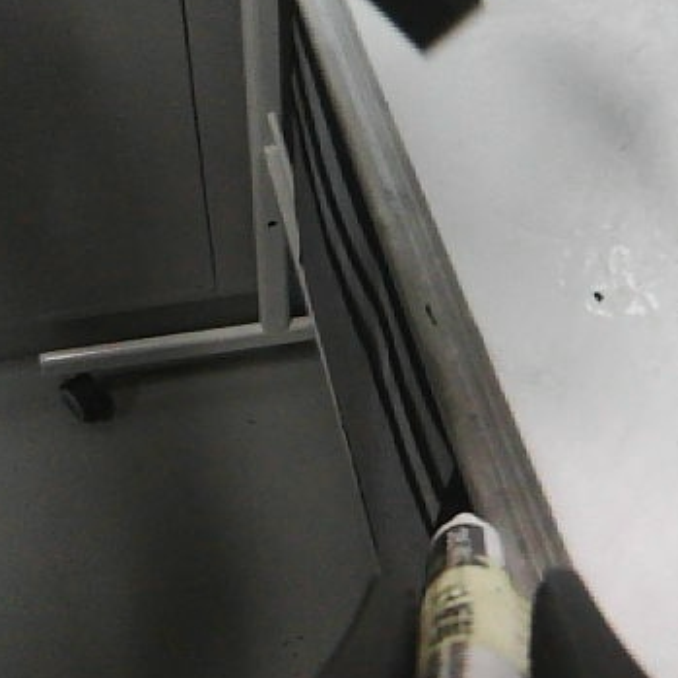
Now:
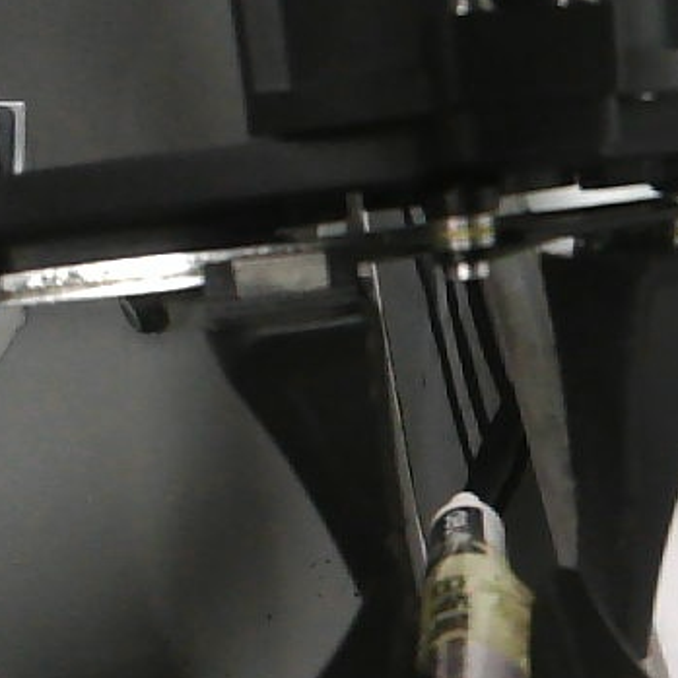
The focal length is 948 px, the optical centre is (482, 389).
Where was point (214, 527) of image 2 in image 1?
[178, 616]
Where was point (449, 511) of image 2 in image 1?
moved
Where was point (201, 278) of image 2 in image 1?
moved
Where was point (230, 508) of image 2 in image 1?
[193, 594]
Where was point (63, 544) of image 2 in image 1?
[21, 654]
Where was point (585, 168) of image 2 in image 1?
moved
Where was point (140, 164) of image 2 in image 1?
moved
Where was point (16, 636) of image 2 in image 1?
out of view
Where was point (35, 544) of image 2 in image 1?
out of view
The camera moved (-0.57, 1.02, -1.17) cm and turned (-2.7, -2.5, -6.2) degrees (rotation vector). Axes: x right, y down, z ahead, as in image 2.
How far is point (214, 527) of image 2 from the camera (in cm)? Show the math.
Same point in image 1: (178, 616)
Lens distortion: small
Without the rotation = (178, 616) rotated by (2.7, 2.5, 6.2) degrees = (206, 536)
Shift in y = 536 − 527 = 9 px, too small to triangulate
Estimated depth ≈ 127.0 cm
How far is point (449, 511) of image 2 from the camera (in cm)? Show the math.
Same point in image 1: it moved, so can't triangulate
Estimated depth ≈ 13.0 cm
